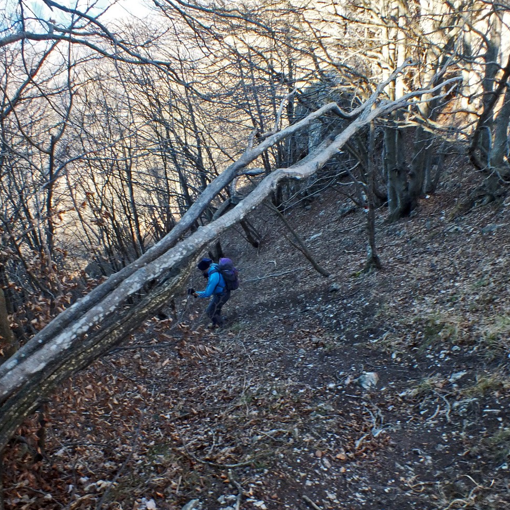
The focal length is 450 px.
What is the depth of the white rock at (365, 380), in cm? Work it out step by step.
Endpoints: (355, 380), (378, 380)
Real span ≈ 29.4 cm
Span in pixels = 378 - 355 = 23 px
Depth = focal length × real span / span in pixels = 450 × 29.4 / 23 = 575.2 cm
